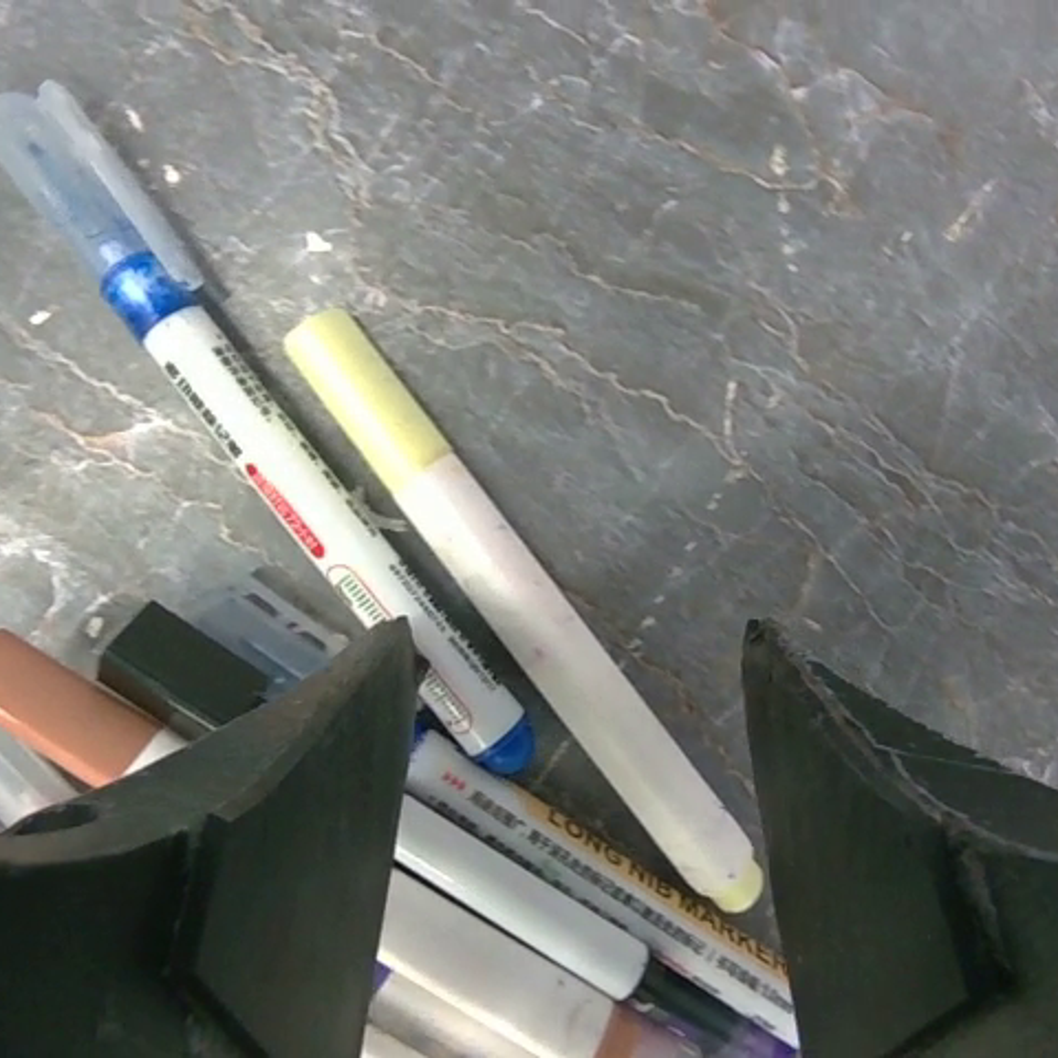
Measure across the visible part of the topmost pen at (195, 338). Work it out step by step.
Physical span ≈ 14.0 cm
Edge pixels: (7, 93), (523, 767)
Span in the image = √((523 - 7)² + (767 - 93)²) = 849 px
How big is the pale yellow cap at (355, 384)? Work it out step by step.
Physical span ≈ 3.0 cm
Edge pixels: (307, 320), (421, 471)
Span in the image = √((421 - 307)² + (471 - 320)²) = 189 px
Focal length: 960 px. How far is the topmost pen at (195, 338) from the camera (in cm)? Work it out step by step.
Depth = focal length · physical span / span in the image = 960 · 14.0 / 849 = 15.8 cm
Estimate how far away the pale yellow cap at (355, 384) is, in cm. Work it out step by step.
Depth = focal length · physical span / span in the image = 960 · 3.0 / 189 = 15.2 cm
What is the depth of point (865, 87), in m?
0.158
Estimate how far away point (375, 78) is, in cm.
15.6
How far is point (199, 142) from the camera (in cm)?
15.7
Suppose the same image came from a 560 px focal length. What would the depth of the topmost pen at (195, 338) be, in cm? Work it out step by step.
Depth = focal length · physical span / span in the image = 560 · 14.0 / 849 = 9.2 cm
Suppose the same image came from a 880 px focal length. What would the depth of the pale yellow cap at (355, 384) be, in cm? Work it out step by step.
Depth = focal length · physical span / span in the image = 880 · 3.0 / 189 = 14.0 cm
